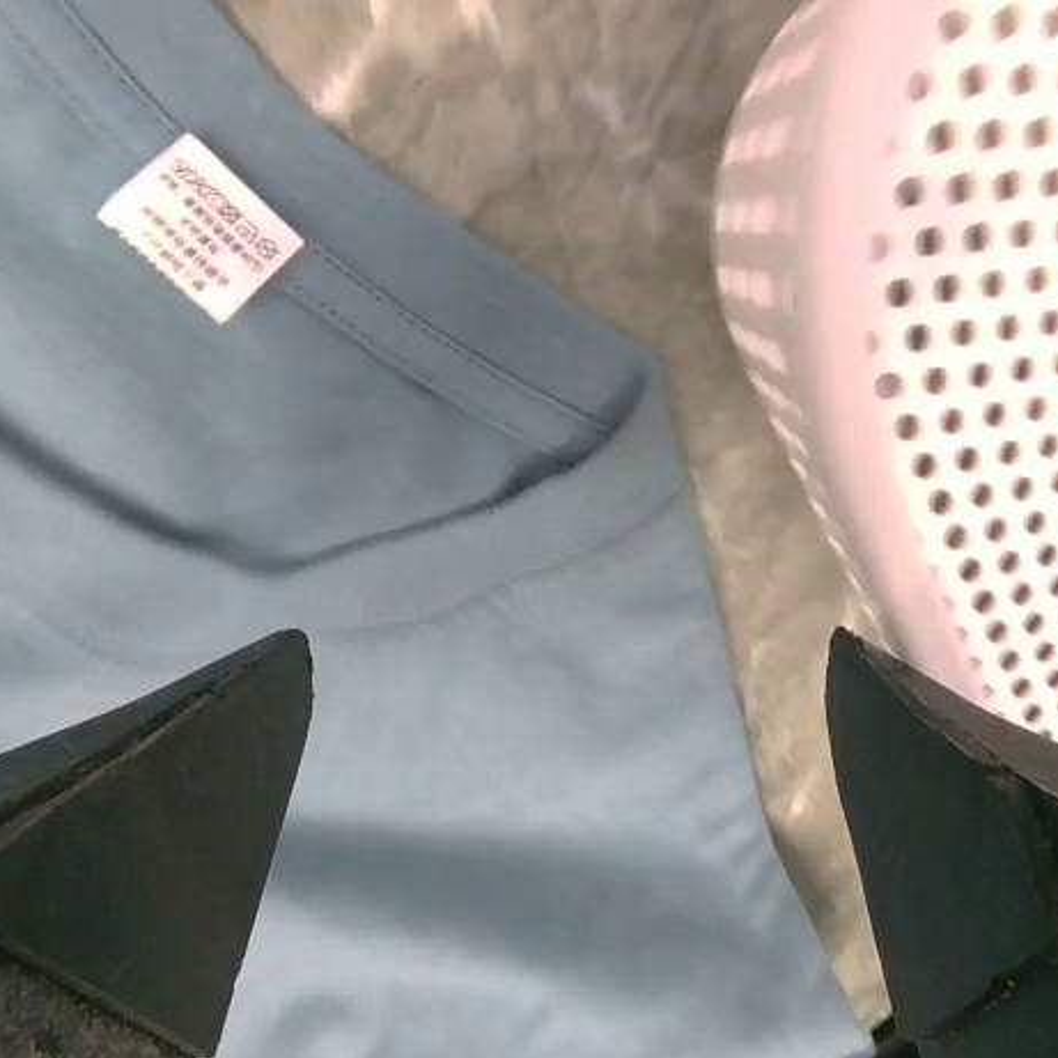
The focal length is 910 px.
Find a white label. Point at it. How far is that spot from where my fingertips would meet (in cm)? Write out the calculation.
Where the fingertips would meet: pixel (564, 658), depth ≈ 14.9 cm
White label: pixel (200, 226), depth ≈ 16.1 cm
Ahead = object depth - fingertip depth = 16.1 - 14.9 = 1.2 cm
Right of the fingertips ≈ -6.6 cm
Down from the fingertips ≈ -7.6 cm
Straight-line distance = √(ahead² + right² + down²) = √(1.2² + (-6.6)² + (-7.6)²) = 10.1 cm
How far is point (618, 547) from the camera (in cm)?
21.0
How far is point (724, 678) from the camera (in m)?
0.23
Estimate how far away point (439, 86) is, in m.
0.16
